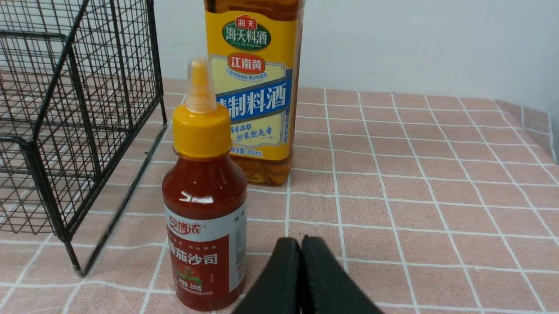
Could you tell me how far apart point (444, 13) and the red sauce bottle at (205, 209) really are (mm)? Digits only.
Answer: 495
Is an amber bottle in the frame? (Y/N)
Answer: Y
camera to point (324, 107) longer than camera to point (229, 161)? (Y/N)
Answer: Y
